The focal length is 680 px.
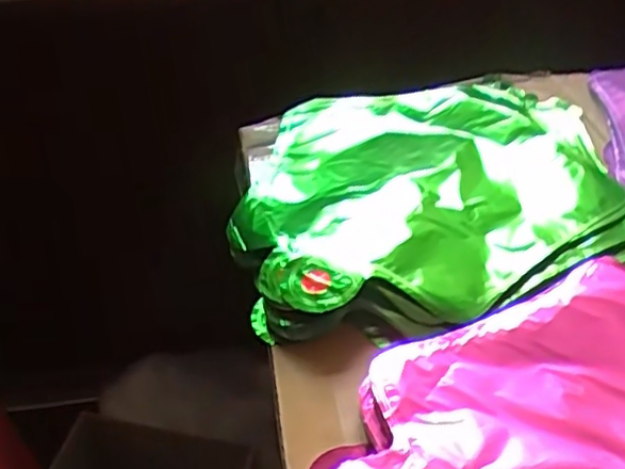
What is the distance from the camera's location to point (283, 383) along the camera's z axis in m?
0.345

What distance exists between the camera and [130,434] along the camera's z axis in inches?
33.28

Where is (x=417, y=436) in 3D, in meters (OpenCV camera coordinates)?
(0.046, 0.088, 0.295)

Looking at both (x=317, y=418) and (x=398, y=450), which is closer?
(x=398, y=450)

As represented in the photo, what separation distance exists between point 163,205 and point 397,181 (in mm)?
404

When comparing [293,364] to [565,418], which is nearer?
[565,418]

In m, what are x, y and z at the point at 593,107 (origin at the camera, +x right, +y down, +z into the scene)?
(0.222, -0.100, 0.540)

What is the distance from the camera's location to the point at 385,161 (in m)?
0.475

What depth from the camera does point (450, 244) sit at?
40.3 centimetres

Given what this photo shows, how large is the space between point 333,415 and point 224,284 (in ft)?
2.375

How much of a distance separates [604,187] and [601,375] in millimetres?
168

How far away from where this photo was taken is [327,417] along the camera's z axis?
0.326 metres

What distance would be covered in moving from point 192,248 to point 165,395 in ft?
1.258

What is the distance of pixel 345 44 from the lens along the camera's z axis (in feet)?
2.911

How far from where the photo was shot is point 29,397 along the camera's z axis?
1.296 meters

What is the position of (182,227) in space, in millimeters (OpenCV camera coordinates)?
(-163, -9, 858)

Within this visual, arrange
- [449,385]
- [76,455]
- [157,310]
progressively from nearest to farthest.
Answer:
[449,385]
[76,455]
[157,310]

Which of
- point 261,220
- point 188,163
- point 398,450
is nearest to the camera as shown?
point 398,450

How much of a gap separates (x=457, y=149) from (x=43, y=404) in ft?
3.605

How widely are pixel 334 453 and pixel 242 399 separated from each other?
2.959 feet

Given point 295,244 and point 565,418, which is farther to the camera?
point 295,244

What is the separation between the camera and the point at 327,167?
480mm

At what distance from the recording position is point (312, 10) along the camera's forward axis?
0.738 metres
